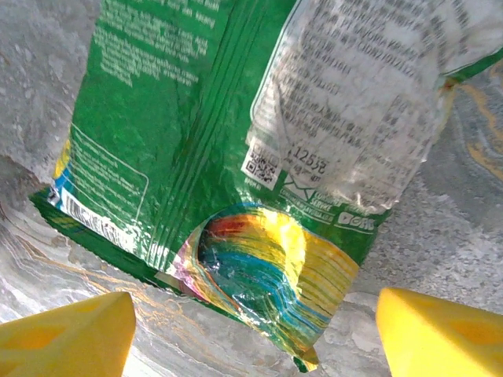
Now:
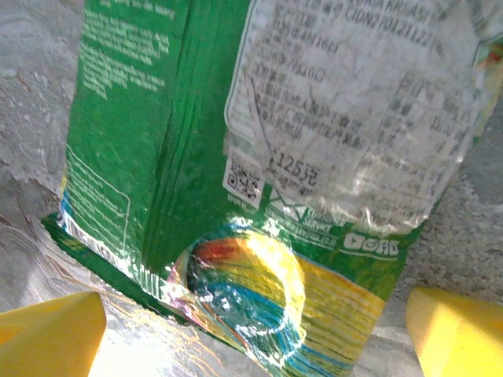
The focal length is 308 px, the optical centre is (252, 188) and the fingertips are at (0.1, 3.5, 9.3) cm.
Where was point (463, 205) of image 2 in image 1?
[416, 195]
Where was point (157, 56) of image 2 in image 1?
[195, 57]
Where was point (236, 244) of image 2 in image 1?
[246, 220]
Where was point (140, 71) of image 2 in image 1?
[175, 67]
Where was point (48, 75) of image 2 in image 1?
[32, 49]
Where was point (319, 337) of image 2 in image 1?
[311, 294]
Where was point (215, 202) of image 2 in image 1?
[232, 183]
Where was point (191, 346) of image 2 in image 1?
[174, 319]
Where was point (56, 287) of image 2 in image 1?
[25, 267]
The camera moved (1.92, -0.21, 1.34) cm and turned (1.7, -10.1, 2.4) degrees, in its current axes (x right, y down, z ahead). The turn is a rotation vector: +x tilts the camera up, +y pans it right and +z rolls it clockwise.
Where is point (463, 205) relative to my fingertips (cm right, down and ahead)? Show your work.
In image 1: (416, 195)
Lens distortion: small
Without the rotation = (416, 195) rotated by (-1.7, 10.1, -2.4) degrees = (494, 197)
Shift in x = 494 - 463 = 31 px
Pixels from centre = 494 - 252 = 242 px
Depth = (focal length * move right - pixels from centre * move ahead) / shift = (308 * 1.92 - 242 * 1.34) / 31 = (591.36 - 324.28) / 31 = 267.08 / 31 = 8.6 cm
Right of the camera = (x - centre x) * depth / focal length = (463 - 252) * 8.6 / 308 = 5.9 cm
Down from the camera = (y - centre y) * depth / focal length = (205 - 188) * 8.6 / 308 = 0.5 cm
Offset = (right, down, depth) - fingertips = (5.9, 0.5, 8.6) - (0.1, 3.5, 9.3) = (5.8, -3.0, -0.7) cm
Between the fingers? no
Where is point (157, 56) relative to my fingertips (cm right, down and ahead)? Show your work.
In image 1: (195, 57)
Lens distortion: small
Without the rotation = (195, 57) rotated by (-1.7, 10.1, -2.4) degrees = (245, 71)
Shift in x = 245 - 157 = 88 px
Pixels from centre = 245 - 252 = -7 px
Depth = (focal length * move right - pixels from centre * move ahead) / shift = (308 * 1.92 - (-7) * 1.34) / 88 = (591.36 - (-9.38)) / 88 = 600.74 / 88 = 6.8 cm
Right of the camera = (x - centre x) * depth / focal length = (157 - 252) * 6.8 / 308 = -2.1 cm
Down from the camera = (y - centre y) * depth / focal length = (56 - 188) * 6.8 / 308 = -2.9 cm
Offset = (right, down, depth) - fingertips = (-2.1, -2.9, 6.8) - (0.1, 3.5, 9.3) = (-2.2, -6.4, -2.5) cm
Between the fingers? no
